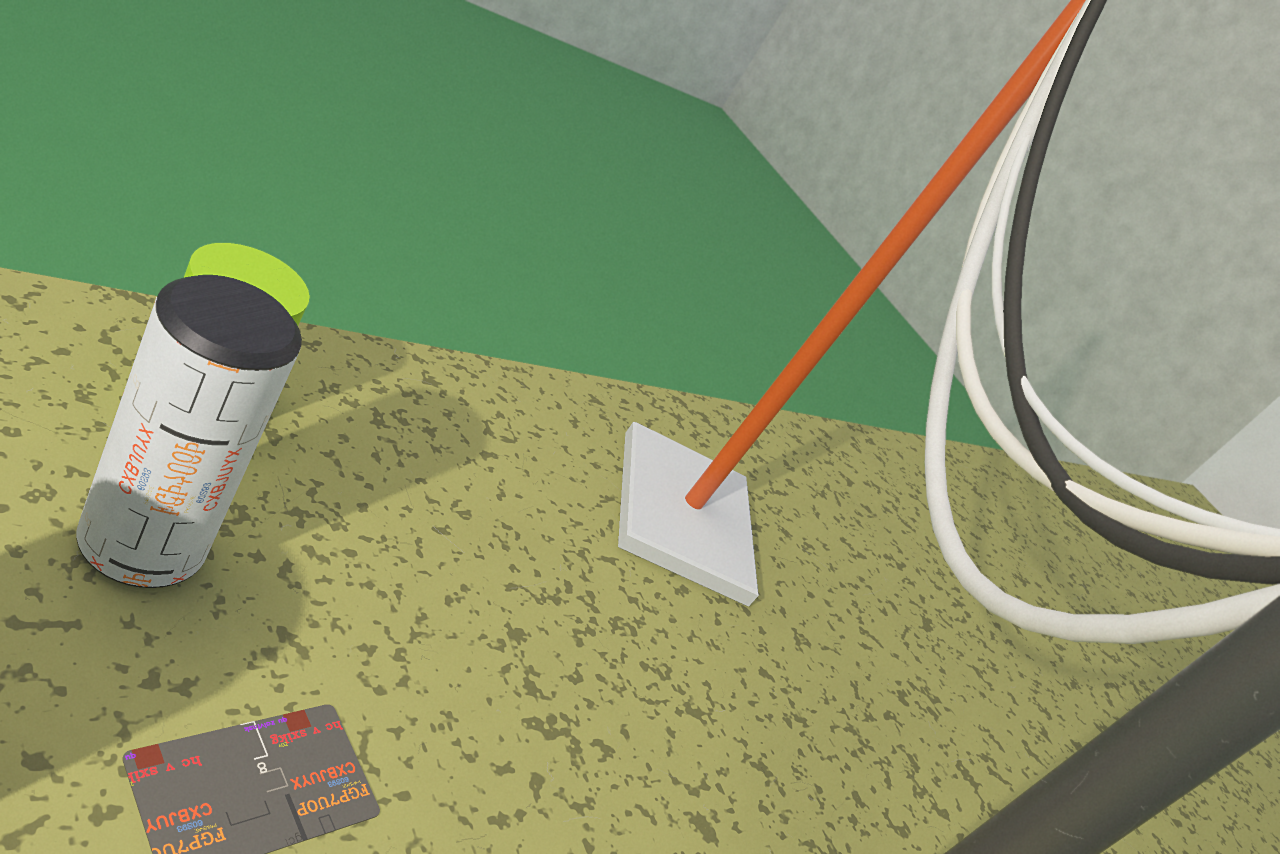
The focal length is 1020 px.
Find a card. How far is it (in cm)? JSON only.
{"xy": [250, 785], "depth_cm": 39.2}
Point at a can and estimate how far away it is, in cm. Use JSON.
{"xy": [186, 428], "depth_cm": 37.9}
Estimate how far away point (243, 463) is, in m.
0.410
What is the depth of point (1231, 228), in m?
2.688
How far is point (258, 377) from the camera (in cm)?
37.4
